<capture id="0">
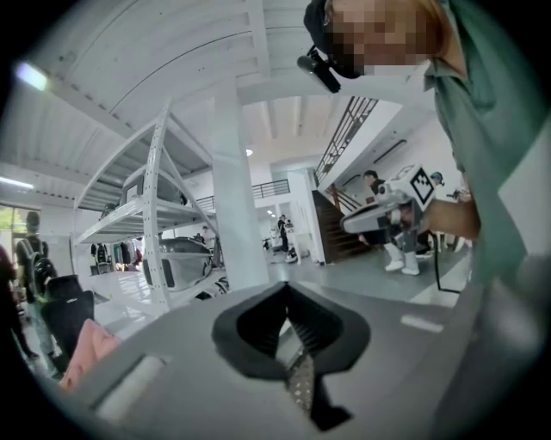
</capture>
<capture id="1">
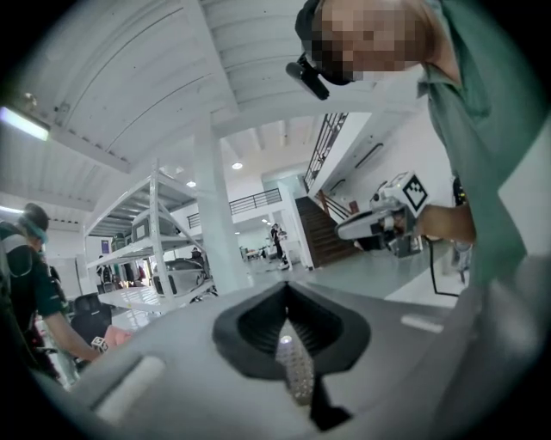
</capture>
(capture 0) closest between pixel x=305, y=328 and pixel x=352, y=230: pixel x=305, y=328
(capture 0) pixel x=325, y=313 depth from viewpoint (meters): 0.063
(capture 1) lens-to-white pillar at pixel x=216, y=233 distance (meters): 0.915
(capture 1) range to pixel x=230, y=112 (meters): 1.059
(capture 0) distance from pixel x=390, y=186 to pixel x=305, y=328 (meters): 0.270
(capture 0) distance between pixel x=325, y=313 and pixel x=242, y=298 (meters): 0.054
